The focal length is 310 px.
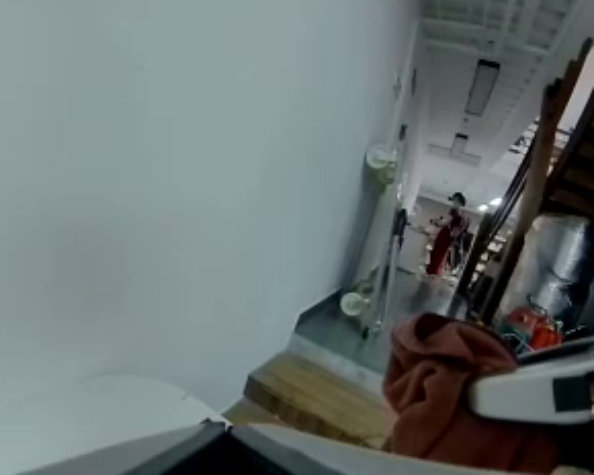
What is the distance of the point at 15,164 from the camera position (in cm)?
25.3

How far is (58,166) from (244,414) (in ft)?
3.389

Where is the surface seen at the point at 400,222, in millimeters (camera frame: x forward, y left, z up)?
(1632, -537, 85)

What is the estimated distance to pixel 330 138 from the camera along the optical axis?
113.0 centimetres

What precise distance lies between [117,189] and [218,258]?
325 mm

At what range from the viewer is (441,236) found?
4598 mm

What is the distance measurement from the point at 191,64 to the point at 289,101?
1.200 feet

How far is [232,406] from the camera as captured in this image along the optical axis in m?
1.030

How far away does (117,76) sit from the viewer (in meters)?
0.347

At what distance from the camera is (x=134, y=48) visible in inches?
14.00

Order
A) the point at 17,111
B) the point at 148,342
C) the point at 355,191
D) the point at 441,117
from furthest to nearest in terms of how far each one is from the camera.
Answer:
the point at 441,117
the point at 355,191
the point at 148,342
the point at 17,111

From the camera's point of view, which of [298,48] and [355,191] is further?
[355,191]

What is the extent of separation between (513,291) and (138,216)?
287.5 centimetres

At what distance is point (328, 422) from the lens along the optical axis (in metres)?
0.996

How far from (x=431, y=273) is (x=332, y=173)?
3981 mm

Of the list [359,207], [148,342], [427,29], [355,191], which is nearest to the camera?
[148,342]

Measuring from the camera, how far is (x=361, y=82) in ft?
4.184

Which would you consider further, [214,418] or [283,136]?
[283,136]

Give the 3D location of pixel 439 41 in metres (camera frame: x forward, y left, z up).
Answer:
(2.577, -1.317, 1.745)

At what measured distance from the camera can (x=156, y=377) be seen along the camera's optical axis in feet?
1.922

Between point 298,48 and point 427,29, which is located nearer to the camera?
point 298,48

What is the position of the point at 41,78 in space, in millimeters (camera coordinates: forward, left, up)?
(257, 269, 190)

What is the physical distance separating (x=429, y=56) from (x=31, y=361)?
3.602 m
